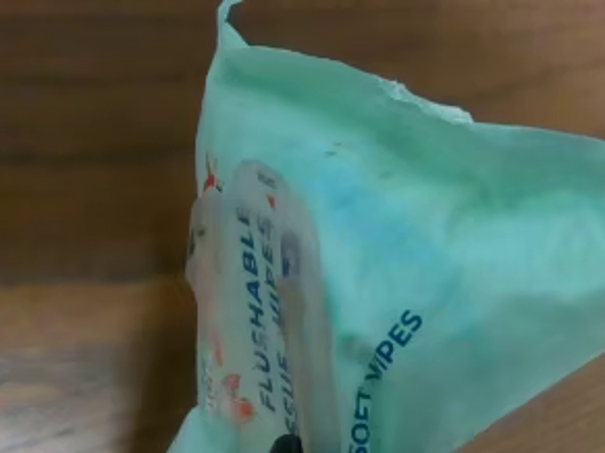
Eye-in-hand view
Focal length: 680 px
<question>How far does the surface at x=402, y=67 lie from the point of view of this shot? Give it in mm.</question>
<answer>roughly 183 mm</answer>
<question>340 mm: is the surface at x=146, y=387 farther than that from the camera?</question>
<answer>no</answer>
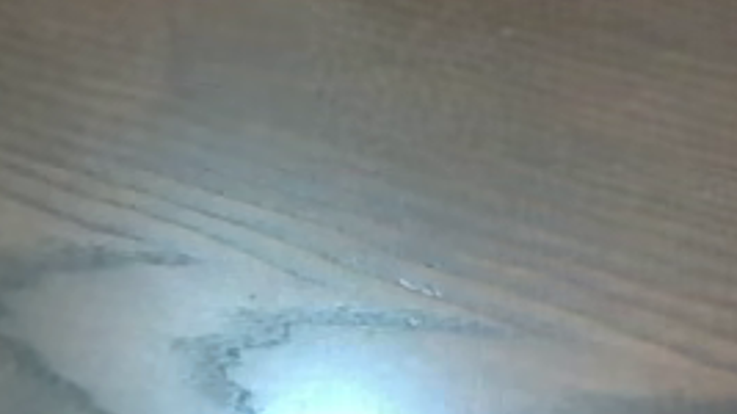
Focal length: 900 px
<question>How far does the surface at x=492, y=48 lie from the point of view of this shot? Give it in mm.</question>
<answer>roughly 298 mm</answer>
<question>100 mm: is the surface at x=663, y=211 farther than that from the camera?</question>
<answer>yes</answer>
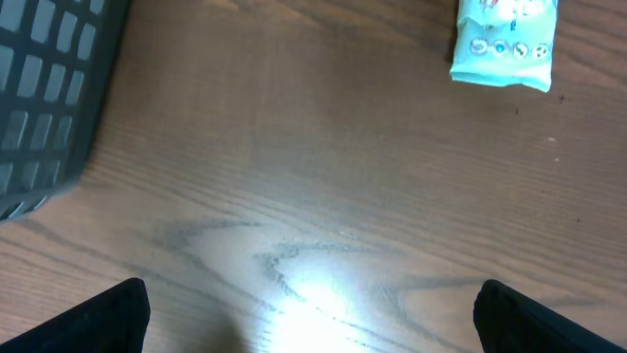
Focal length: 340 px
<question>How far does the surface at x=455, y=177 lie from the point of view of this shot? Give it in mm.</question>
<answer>roughly 298 mm</answer>
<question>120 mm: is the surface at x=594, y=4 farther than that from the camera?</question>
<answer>yes</answer>
